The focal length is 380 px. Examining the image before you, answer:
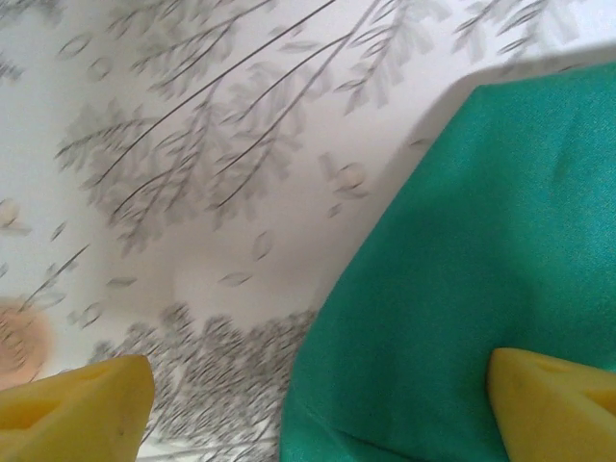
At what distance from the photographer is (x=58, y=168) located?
0.379ft

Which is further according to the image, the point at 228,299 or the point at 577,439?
the point at 228,299

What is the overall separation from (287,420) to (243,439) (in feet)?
0.054

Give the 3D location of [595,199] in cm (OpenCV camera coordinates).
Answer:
(6.3, -0.7, 8.2)

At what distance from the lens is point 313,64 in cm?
9.9

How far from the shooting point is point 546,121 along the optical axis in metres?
0.085

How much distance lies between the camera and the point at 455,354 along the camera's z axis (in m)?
0.091

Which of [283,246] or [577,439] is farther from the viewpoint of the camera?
[283,246]

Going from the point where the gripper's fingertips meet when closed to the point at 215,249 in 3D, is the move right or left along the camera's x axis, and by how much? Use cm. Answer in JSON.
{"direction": "left", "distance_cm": 2.9}

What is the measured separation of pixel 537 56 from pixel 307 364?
9.6 cm

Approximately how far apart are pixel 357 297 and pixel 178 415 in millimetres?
66

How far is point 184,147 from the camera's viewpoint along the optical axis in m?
0.107

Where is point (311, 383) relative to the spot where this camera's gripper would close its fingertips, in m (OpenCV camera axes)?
(-0.002, 0.006, 0.005)

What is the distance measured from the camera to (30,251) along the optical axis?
0.119 m

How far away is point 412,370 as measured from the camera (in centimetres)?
9.3

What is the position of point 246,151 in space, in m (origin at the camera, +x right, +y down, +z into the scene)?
(-0.018, -0.022, 0.103)

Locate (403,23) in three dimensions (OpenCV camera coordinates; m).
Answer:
(0.023, -0.053, 0.094)

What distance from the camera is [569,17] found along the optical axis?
87 mm

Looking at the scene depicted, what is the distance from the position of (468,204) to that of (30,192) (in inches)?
5.12

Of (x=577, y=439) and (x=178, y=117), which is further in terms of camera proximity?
(x=178, y=117)

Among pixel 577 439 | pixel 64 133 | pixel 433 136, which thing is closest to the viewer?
pixel 577 439

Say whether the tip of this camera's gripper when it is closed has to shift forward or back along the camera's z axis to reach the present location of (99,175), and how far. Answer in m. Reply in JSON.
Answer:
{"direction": "forward", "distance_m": 0.019}

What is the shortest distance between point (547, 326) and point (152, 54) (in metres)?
0.126

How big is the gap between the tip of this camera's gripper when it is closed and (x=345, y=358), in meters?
0.008

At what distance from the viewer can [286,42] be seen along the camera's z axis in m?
0.100

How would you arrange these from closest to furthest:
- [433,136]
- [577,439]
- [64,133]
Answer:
[577,439]
[433,136]
[64,133]

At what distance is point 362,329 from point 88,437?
6.2cm
